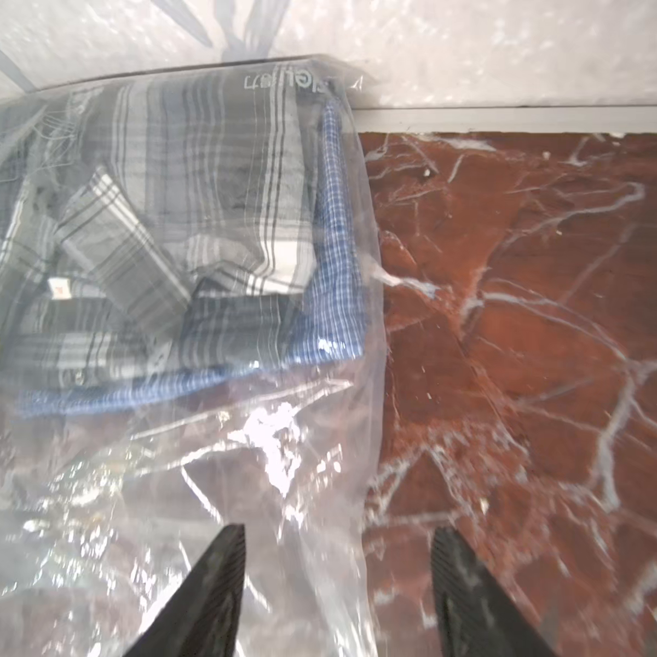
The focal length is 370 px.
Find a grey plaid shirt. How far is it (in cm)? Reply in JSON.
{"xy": [137, 240], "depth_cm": 26.5}
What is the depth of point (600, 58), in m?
0.247
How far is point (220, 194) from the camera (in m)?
0.256
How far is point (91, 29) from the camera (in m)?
0.290
